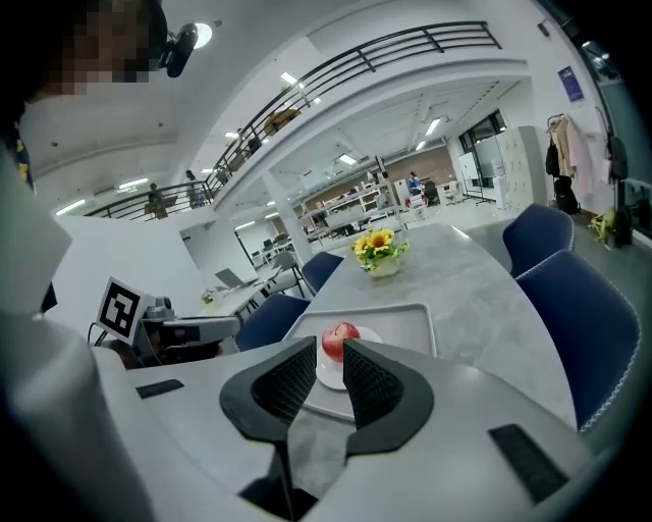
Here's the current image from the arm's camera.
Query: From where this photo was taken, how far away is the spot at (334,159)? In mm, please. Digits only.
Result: 3840
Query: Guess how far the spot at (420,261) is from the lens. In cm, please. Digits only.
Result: 55.2
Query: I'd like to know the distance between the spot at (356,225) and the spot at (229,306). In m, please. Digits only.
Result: 4.363
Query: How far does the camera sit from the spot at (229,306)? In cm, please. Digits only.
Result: 101.4
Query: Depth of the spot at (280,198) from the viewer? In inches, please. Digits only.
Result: 119.7
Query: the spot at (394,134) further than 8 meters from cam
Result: No.
